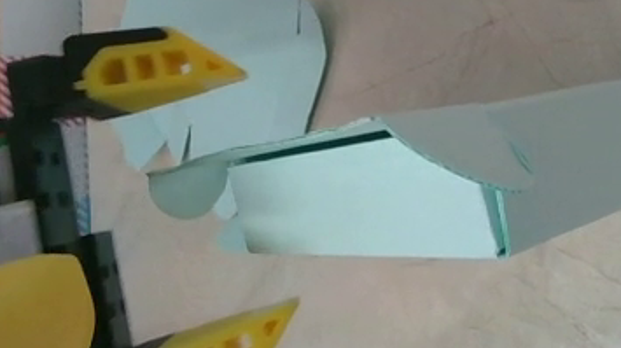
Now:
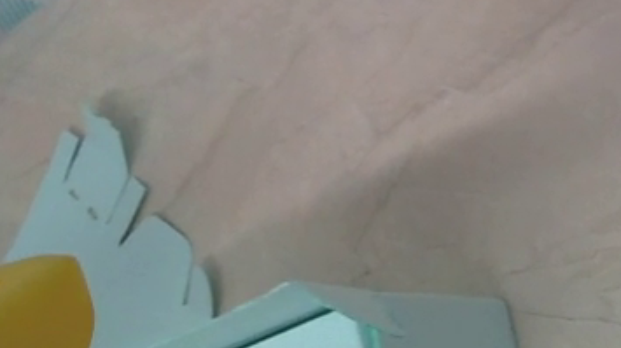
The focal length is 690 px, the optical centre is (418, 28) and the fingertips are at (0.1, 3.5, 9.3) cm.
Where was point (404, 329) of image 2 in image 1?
[533, 169]
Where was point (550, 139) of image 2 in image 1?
out of view
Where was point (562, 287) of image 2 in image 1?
out of view
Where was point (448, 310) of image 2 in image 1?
[593, 109]
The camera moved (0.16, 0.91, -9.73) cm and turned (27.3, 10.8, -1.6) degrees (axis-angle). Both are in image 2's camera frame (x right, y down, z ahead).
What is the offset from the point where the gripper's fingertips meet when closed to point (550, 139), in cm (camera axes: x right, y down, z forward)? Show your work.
In image 1: out of view, so can't triangulate
Estimated depth ≈ 35.1 cm
Right of the camera = (x - centre x) · depth / focal length = (550 - 418) · 35.1 / 690 = 6.7 cm
Down from the camera = (y - centre y) · depth / focal length = (139 - 28) · 35.1 / 690 = 5.6 cm
Offset = (right, down, depth) - fingertips = (6.7, 5.6, 35.1) - (0.1, 3.5, 9.3) = (6.6, 2.1, 25.8) cm
Is that point where the fingertips would close? no
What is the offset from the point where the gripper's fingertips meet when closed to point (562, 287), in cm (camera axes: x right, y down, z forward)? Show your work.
In image 1: out of view, so can't triangulate
Estimated depth ≈ 31.9 cm
Right of the camera = (x - centre x) · depth / focal length = (562 - 418) · 31.9 / 690 = 6.7 cm
Down from the camera = (y - centre y) · depth / focal length = (287 - 28) · 31.9 / 690 = 12.0 cm
Offset = (right, down, depth) - fingertips = (6.7, 12.0, 31.9) - (0.1, 3.5, 9.3) = (6.6, 8.5, 22.6) cm
Is that point where the fingertips would close? no
